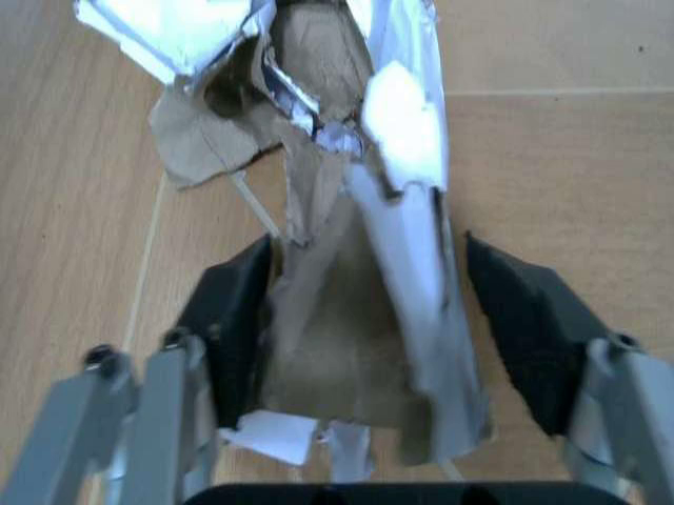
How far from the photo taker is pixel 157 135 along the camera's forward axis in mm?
169

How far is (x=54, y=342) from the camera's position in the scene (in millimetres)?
141

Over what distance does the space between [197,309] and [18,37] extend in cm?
21.7

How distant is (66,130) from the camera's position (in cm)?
17.6

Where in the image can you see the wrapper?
[363, 285]

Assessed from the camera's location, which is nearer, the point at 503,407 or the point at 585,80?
the point at 503,407

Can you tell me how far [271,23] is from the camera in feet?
0.45

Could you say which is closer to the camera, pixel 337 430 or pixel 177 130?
pixel 337 430

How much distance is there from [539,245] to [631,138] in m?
0.06

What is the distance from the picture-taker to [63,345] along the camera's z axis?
14.0cm

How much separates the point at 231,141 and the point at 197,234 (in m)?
0.04

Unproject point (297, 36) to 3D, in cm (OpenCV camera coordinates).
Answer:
(-1.5, -6.7, 13.9)

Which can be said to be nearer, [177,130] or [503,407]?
[503,407]

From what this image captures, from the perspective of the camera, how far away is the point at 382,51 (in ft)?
0.41

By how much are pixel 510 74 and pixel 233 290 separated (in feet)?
0.50

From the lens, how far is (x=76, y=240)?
0.15m

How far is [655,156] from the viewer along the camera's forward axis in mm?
144

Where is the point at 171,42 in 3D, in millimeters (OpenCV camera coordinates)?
(-62, -61, 129)
